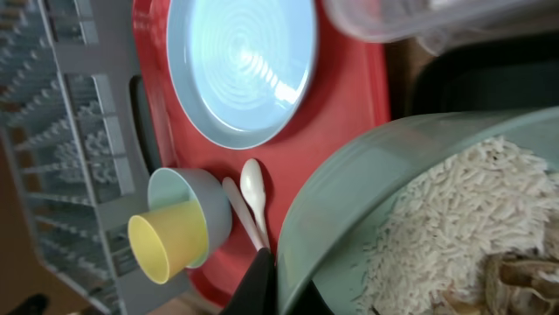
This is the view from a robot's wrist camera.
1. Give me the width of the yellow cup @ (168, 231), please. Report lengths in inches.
2.5 in, roughly.
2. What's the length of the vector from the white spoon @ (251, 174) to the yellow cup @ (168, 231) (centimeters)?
Roughly 9.7 cm.
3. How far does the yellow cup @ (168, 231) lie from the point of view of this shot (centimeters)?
It's roughly 27.3 cm from the lens.
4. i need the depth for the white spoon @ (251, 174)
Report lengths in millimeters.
Estimated at 286 mm.
